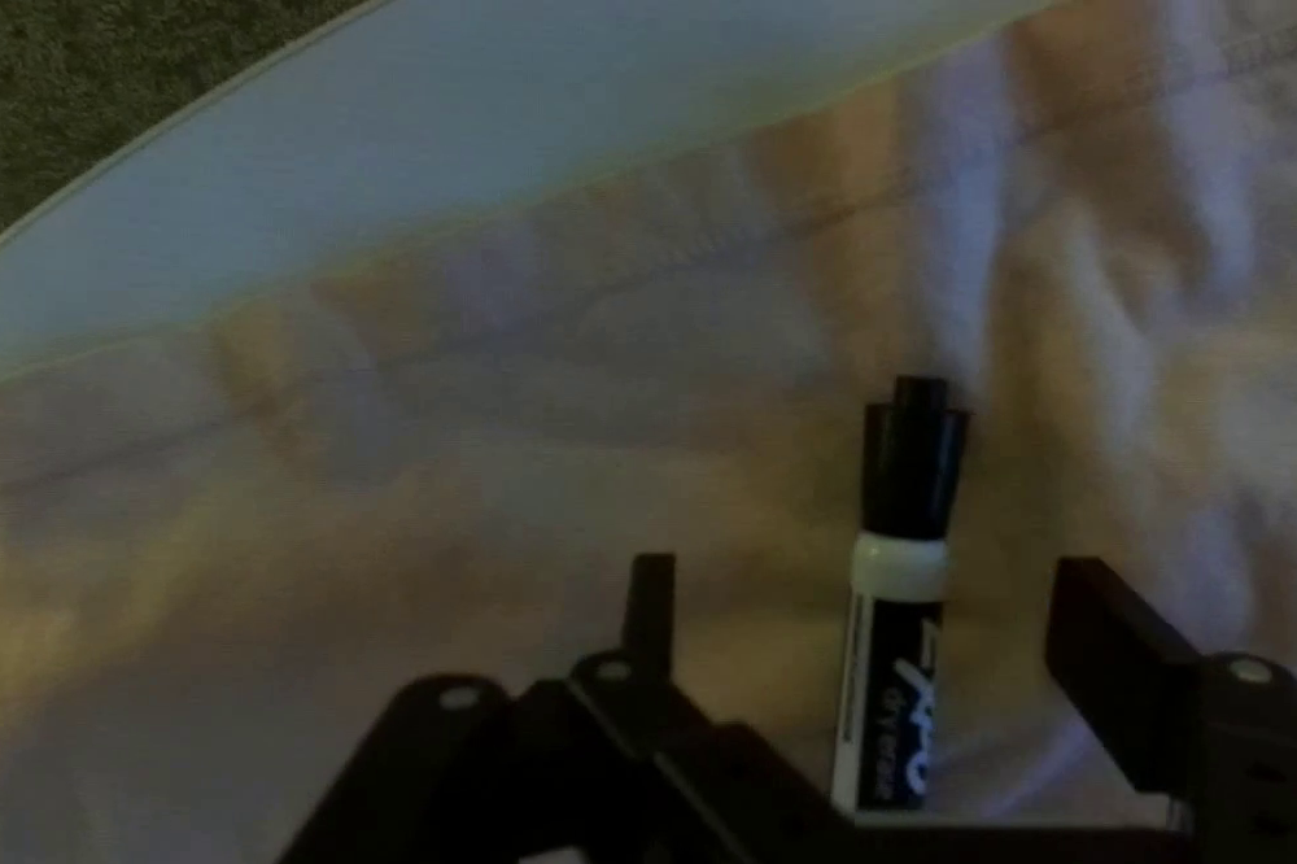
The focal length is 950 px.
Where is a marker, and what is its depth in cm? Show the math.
Pixel: (911, 430)
Edge pixels: (851, 591), (944, 600)
Span in pixels = √((944 - 851)² + (600 - 591)²) = 93 px
Actual span ≈ 1.7 cm
Distance from the camera = focal length · actual span / span in pixels = 950 · 1.7 / 93 = 17.4 cm
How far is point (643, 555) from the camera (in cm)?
15.8
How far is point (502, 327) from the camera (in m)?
0.185
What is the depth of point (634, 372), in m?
0.184
